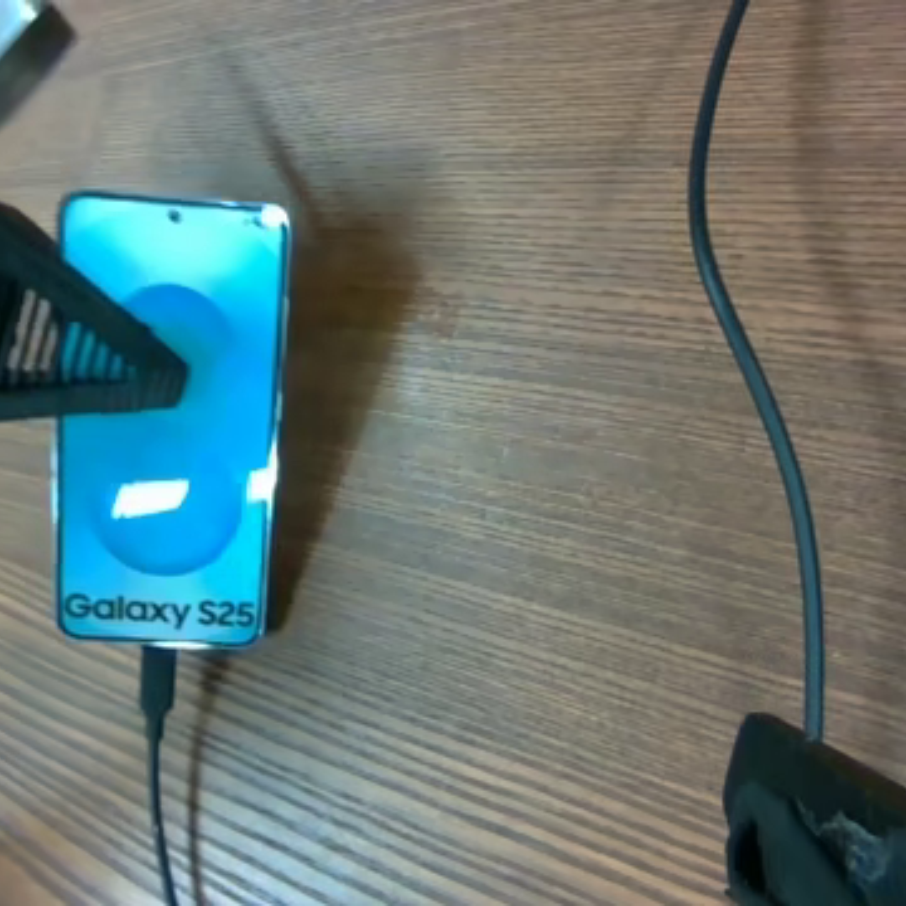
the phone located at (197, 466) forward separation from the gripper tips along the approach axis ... 0.160 m.
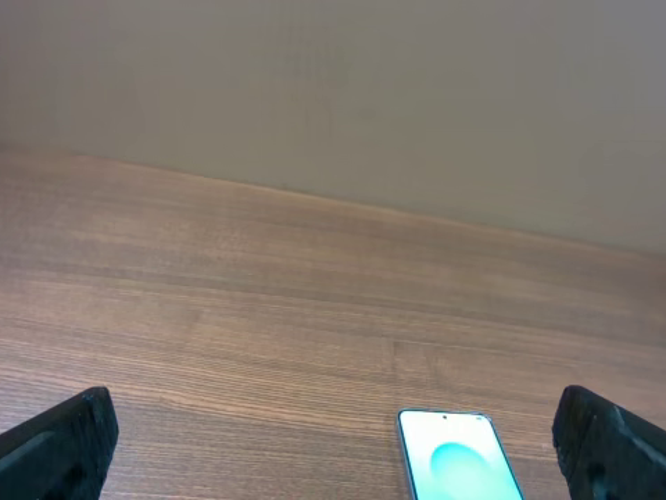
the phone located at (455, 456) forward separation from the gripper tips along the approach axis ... 0.136 m.
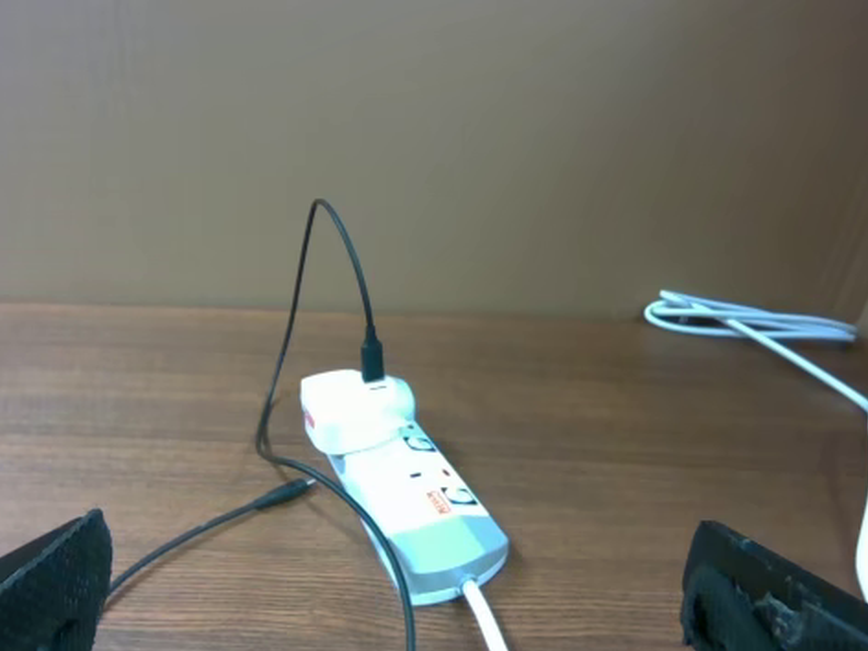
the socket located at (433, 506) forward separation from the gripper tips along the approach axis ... 0.193 m.
